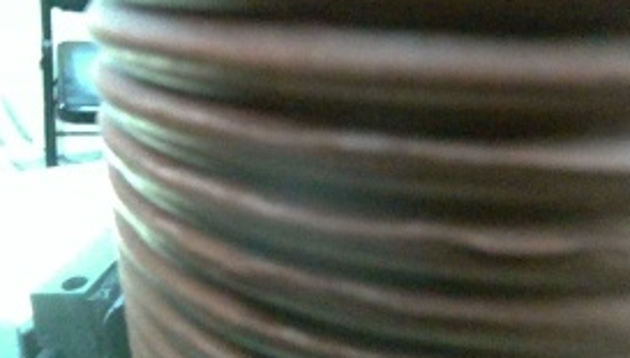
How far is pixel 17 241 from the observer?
15.96 inches

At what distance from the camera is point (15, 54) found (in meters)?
1.375

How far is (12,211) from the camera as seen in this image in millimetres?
433

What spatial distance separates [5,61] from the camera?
4.486 ft

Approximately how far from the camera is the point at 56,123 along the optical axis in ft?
3.731

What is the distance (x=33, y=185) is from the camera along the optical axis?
46.8 cm

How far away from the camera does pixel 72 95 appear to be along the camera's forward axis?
3.655 feet

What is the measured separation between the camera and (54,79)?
3.740 feet

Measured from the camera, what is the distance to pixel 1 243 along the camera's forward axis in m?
0.401
